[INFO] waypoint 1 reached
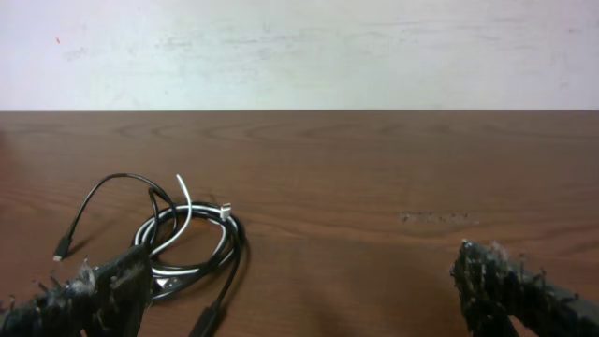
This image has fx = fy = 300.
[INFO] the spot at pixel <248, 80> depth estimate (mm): 601
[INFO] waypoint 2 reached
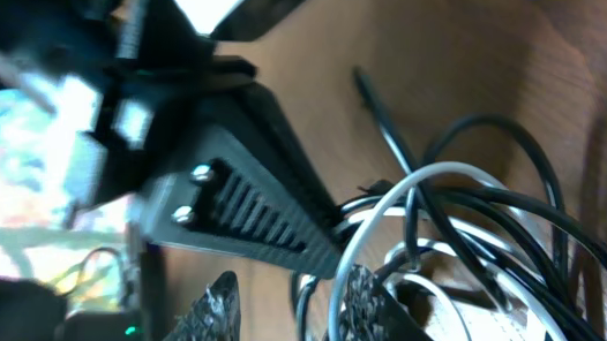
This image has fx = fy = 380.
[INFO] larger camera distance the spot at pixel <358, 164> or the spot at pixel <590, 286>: spot at pixel <358, 164>
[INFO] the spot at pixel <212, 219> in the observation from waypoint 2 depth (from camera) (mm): 142
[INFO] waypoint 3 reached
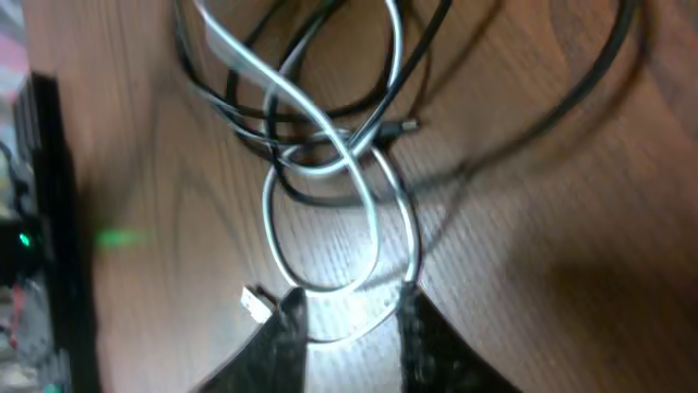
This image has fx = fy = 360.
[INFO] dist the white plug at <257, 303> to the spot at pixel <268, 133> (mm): 98
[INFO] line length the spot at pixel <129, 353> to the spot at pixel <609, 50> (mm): 348
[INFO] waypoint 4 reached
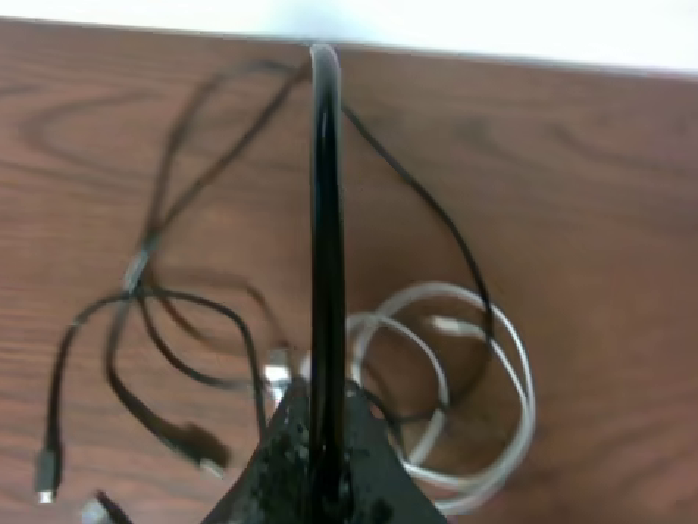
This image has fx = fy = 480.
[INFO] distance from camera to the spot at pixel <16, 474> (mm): 255
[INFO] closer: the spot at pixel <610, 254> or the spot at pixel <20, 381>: spot at pixel <20, 381>
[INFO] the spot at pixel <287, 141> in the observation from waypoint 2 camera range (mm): 150
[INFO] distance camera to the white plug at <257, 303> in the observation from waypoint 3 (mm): 203
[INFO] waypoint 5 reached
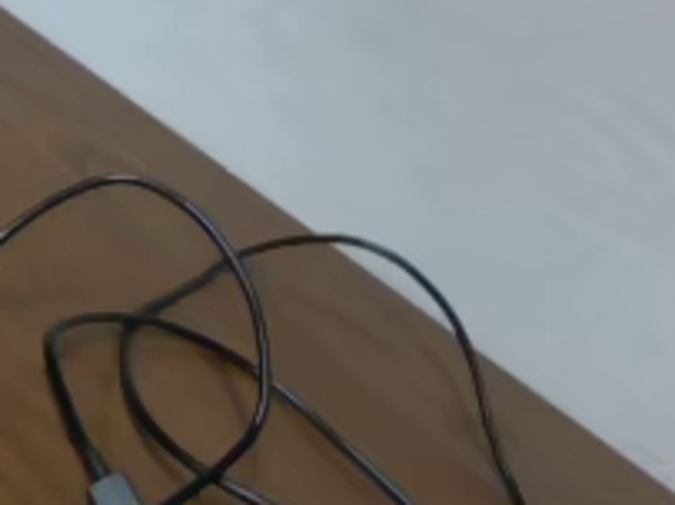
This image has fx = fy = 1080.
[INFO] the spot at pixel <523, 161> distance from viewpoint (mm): 610
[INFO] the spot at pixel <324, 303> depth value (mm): 572
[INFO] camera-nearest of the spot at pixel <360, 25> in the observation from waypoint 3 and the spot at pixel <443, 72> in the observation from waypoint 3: spot at pixel <443, 72> in the observation from waypoint 3
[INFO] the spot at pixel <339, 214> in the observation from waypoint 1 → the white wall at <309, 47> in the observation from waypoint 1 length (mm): 330
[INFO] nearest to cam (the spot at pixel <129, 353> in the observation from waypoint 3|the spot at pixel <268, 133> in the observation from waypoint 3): spot at pixel <268, 133> in the observation from waypoint 3
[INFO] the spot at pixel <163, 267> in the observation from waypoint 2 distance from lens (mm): 438
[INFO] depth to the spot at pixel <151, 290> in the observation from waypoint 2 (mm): 408
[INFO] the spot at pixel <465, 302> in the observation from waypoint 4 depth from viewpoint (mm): 339
